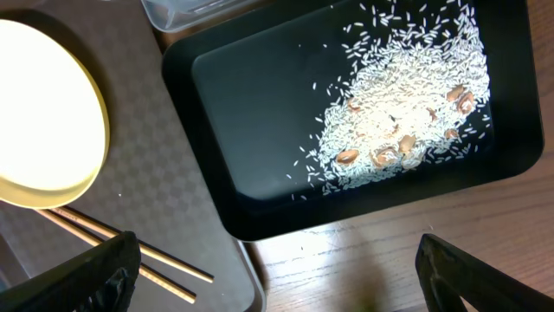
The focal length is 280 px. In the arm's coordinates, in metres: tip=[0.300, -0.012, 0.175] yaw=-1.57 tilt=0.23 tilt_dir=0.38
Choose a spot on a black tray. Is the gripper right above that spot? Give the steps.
Black tray: at (247, 66)
Going straight down, the gripper lands at: (291, 149)
Error right in the picture ≈ -0.042 m
Error up in the picture ≈ 0.078 m
Picture right, in the arm's axes = (cos(yaw), sin(yaw)) = (cos(-1.57), sin(-1.57)) = (0.001, -1.000)
Picture up, in the arm's axes = (-sin(yaw), cos(yaw)) = (1.000, 0.001)
Move = error right × picture right + error up × picture up = -0.042 × (0.001, -1.000) + 0.078 × (1.000, 0.001) = (0.078, 0.042) m
Goal = tip + move = (0.300, -0.012) + (0.078, 0.042) = (0.378, 0.030) m
Distance to move = √(0.078² + 0.042²) = 0.089 m
Lined up (within 0.02 m)? 0.089 ≥ 0.02, so no
